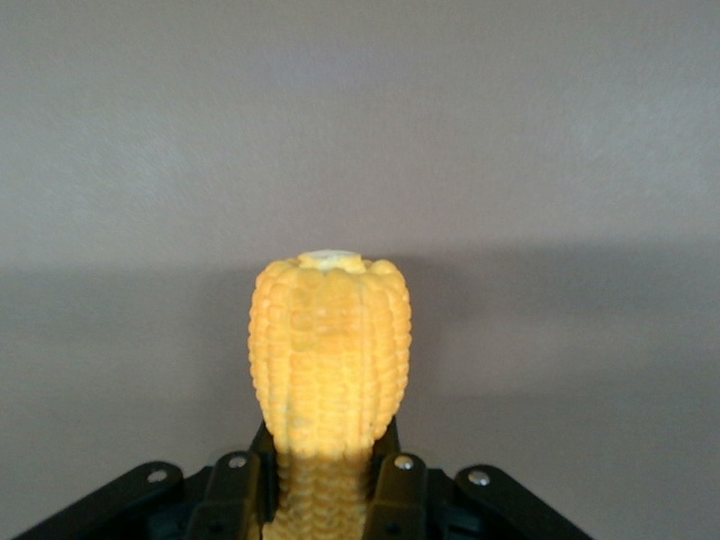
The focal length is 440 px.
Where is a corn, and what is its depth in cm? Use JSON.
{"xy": [329, 342], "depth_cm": 12.0}
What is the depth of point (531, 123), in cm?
16.7
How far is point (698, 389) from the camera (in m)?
0.18
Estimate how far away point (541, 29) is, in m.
0.16
